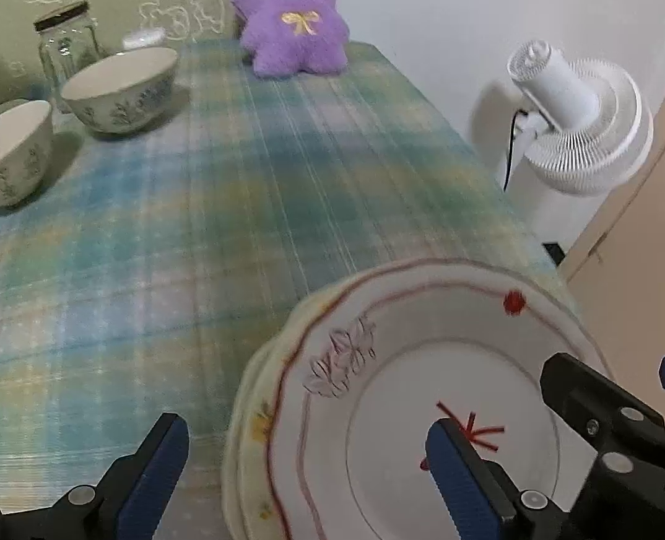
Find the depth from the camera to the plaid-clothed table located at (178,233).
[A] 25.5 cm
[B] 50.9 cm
A

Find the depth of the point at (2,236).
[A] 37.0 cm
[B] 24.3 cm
B

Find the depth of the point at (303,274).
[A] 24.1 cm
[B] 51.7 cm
A

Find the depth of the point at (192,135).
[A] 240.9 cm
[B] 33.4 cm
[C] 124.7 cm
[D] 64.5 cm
B

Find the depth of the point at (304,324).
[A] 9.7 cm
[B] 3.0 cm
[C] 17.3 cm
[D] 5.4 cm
C

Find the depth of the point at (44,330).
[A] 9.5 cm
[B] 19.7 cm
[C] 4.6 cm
B

